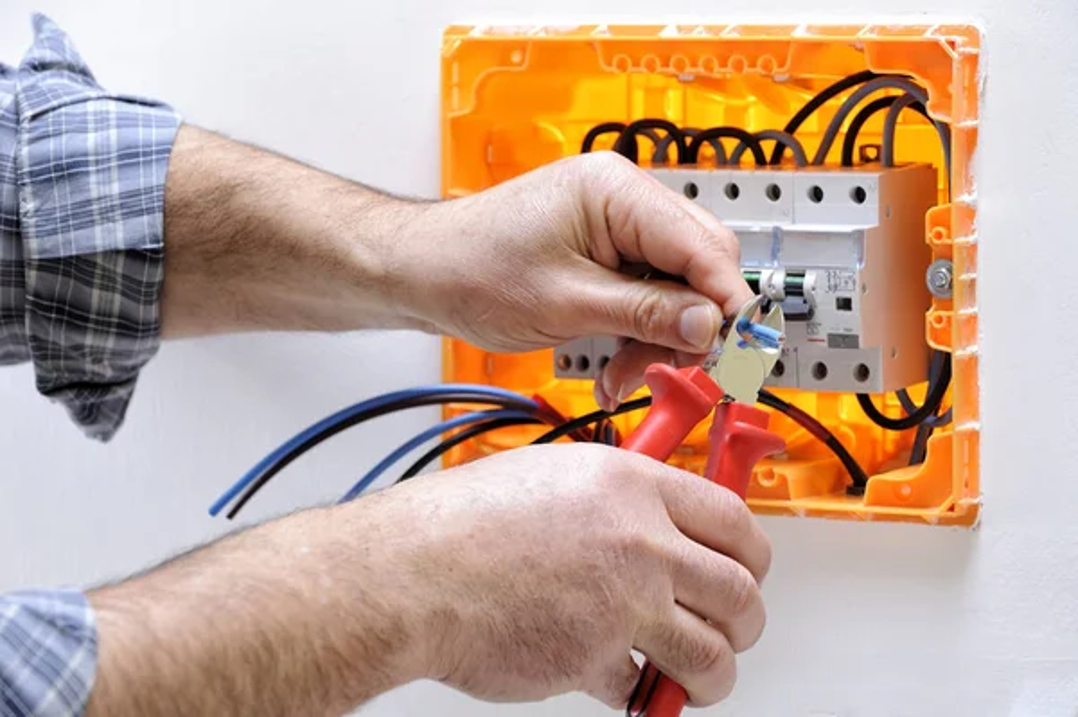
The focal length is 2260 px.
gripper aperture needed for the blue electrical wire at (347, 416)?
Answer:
3 millimetres
